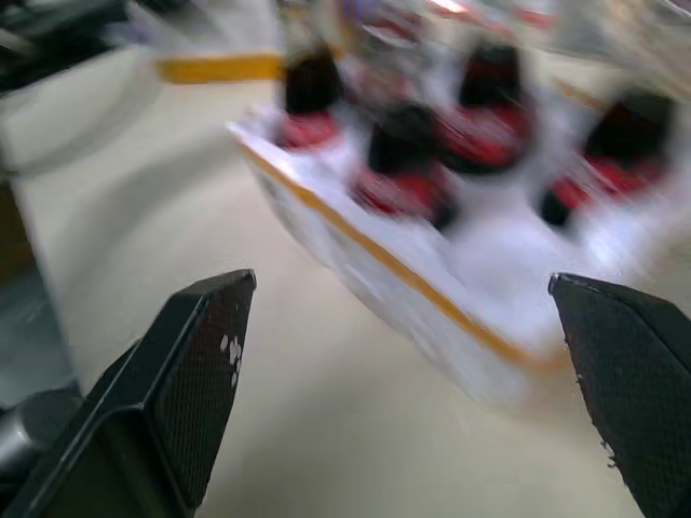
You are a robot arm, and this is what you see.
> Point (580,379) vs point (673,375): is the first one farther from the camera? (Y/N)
Y.
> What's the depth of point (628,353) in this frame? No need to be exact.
0.07 m.
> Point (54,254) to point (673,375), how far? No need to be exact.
0.47 m.
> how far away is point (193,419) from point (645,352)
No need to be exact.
0.07 m.
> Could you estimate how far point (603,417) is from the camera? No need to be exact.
0.08 m.
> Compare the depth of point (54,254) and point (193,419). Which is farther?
Point (54,254).
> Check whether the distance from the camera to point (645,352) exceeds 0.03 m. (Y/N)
Y.
